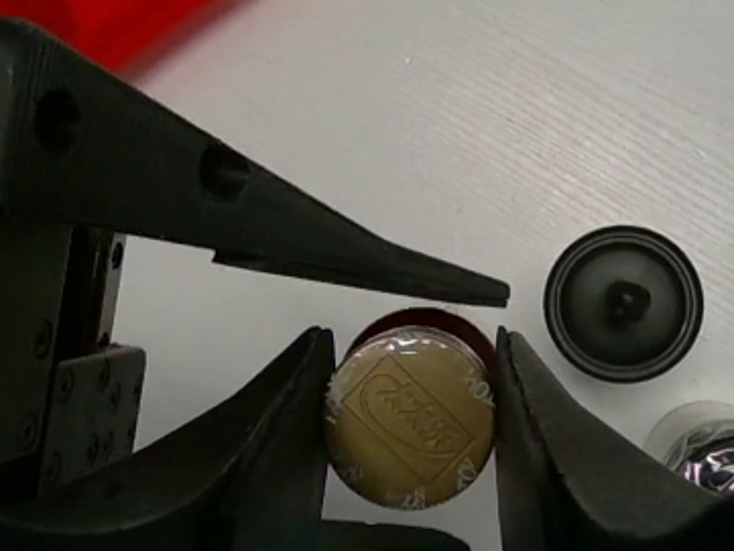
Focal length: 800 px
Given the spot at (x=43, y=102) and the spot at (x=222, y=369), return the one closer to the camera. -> spot at (x=43, y=102)
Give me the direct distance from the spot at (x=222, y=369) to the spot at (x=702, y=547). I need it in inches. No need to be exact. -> 17
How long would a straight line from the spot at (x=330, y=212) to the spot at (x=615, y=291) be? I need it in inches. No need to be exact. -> 7
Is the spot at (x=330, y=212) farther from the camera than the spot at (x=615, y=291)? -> No.
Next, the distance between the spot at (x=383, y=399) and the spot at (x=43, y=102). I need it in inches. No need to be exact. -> 2
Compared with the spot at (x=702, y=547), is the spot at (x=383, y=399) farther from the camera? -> Yes.
